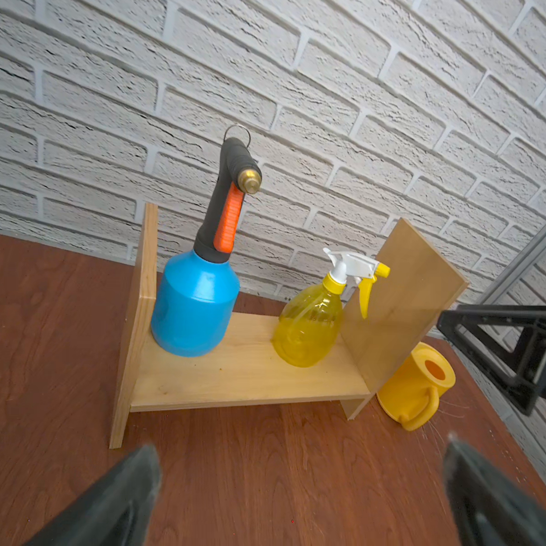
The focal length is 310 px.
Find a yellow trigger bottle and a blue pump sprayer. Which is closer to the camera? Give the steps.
Yellow trigger bottle: pixel (308, 328), depth: about 42.9 cm
Blue pump sprayer: pixel (199, 289), depth: about 33.6 cm
Compare the depths: 33.6 < 42.9
Closer to the camera: blue pump sprayer
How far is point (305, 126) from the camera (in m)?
0.524
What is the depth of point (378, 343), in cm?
48.7
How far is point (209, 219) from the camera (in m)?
0.321
